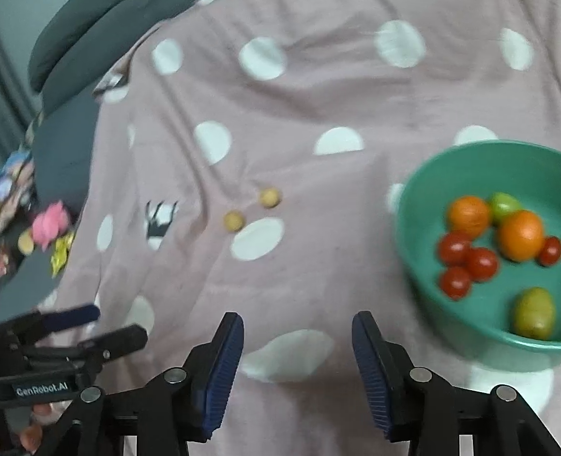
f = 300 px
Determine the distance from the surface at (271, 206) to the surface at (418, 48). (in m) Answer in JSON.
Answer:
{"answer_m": 0.311}
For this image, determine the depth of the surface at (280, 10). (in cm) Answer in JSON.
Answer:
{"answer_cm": 35.7}
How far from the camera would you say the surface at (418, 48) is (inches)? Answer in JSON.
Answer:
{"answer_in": 13.0}
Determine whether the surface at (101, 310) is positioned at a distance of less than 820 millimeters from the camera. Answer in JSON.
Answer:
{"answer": true}
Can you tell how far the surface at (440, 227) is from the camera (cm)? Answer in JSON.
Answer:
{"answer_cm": 25.1}
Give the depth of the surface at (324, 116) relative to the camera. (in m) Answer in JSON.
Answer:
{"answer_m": 0.424}
